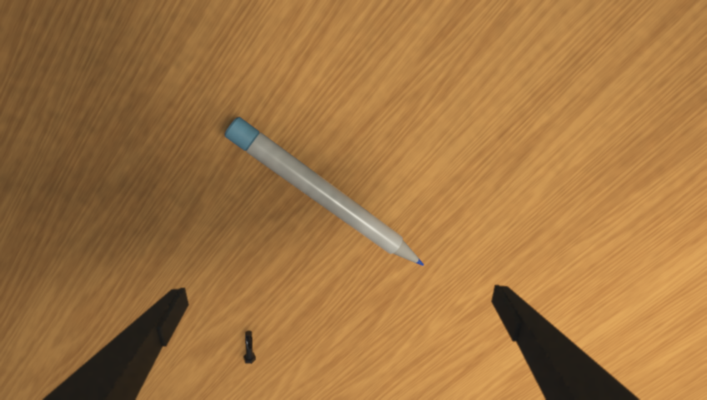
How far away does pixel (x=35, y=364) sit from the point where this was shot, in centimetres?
27.0 cm, roughly.

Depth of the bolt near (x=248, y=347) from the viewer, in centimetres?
Estimated at 26.0 cm.

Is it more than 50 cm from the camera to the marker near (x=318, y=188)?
no

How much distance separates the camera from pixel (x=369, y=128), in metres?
Estimated at 0.205 m.

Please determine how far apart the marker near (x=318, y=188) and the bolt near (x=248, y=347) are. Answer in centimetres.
13.2 cm or so.

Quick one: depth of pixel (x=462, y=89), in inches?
7.8 in.

